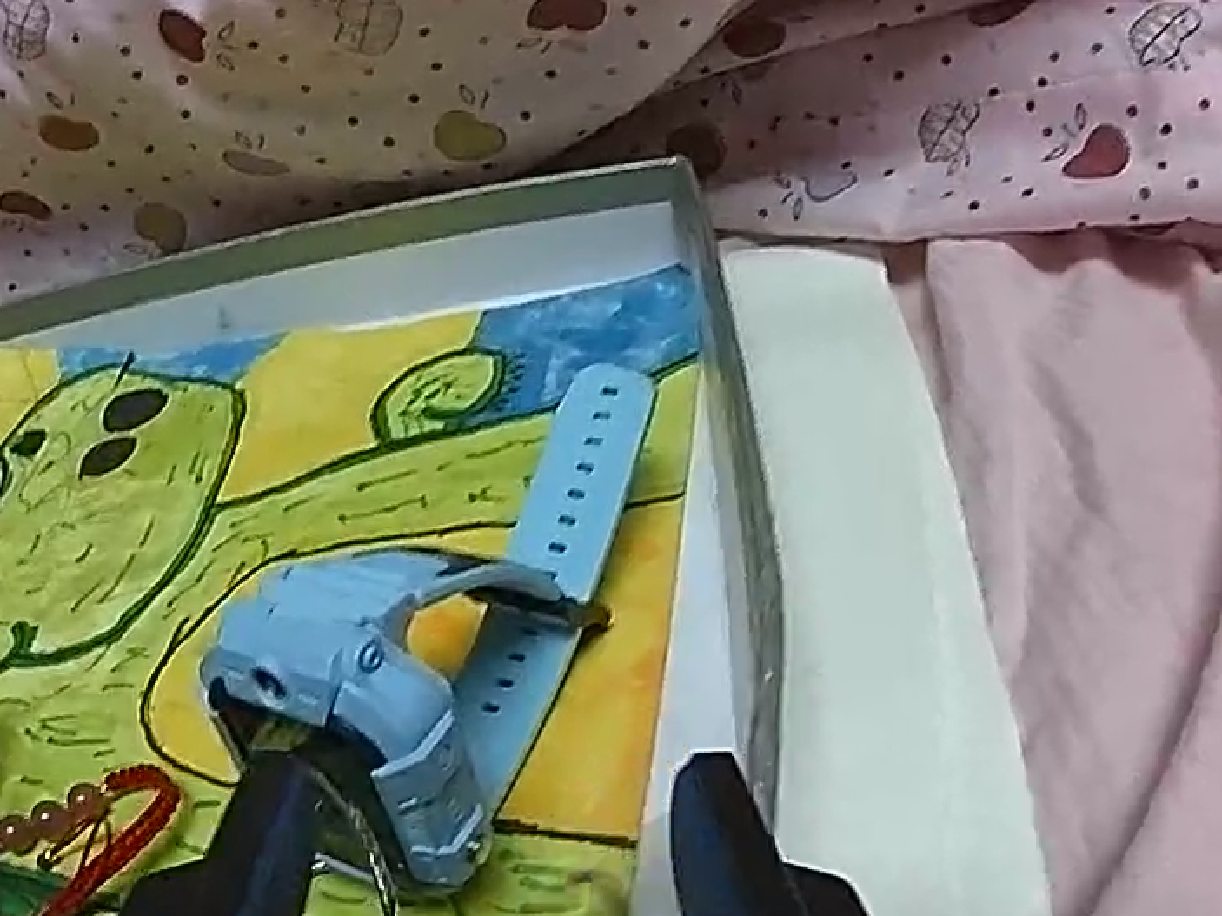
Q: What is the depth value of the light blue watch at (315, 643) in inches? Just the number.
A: 5.6
